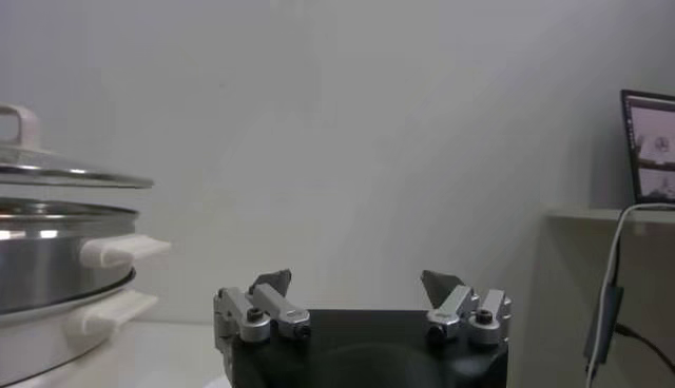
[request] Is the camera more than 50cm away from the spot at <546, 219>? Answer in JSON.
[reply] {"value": true}
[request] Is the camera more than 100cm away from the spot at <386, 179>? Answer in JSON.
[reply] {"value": false}
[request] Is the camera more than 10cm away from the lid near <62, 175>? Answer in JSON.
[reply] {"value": true}
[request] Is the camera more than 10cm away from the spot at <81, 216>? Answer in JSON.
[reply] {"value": true}
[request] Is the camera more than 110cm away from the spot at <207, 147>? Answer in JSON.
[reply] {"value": false}
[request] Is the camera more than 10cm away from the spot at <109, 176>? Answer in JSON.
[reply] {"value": true}
